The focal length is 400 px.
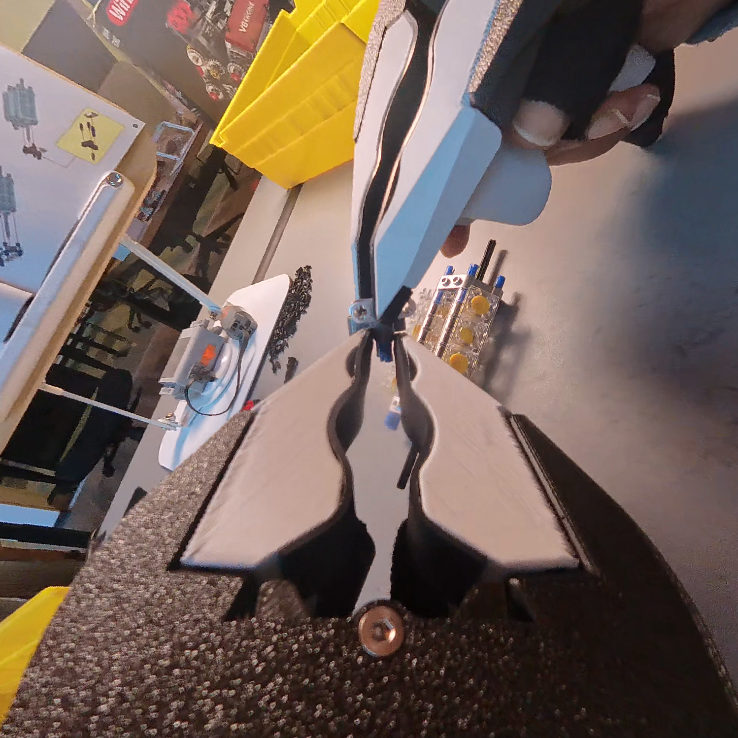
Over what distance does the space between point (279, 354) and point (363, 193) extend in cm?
25.1

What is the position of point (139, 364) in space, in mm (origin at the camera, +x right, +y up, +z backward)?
(-2001, 28, -3610)

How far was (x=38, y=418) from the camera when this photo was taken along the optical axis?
190.3cm

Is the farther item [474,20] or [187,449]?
[187,449]

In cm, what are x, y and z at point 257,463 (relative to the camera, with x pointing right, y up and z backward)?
(-2.3, -2.0, -8.3)

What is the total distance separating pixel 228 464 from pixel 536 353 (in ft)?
0.51

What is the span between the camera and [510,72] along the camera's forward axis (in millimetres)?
102

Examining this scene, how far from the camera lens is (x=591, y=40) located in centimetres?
10.7

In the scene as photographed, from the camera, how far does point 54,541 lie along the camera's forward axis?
5.463ft

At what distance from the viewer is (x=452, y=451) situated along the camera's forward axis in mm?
84

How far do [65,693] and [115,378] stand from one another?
2.19m

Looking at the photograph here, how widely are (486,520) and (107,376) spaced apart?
227.7cm

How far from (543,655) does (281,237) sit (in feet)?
1.68

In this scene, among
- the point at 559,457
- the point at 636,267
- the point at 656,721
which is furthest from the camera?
the point at 636,267

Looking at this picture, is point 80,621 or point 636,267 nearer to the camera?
point 80,621

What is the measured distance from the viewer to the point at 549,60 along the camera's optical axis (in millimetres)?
108

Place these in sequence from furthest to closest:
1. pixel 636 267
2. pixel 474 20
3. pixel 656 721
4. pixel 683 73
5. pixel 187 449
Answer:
pixel 187 449 → pixel 683 73 → pixel 636 267 → pixel 474 20 → pixel 656 721

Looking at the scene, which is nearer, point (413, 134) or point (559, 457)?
point (559, 457)

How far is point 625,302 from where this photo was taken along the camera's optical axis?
0.550 feet

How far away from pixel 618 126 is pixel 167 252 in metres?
3.45

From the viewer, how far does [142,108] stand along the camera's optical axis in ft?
5.64

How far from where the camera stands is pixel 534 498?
0.07 metres

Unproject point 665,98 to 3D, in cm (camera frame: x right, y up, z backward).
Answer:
(13.0, 11.7, -16.9)
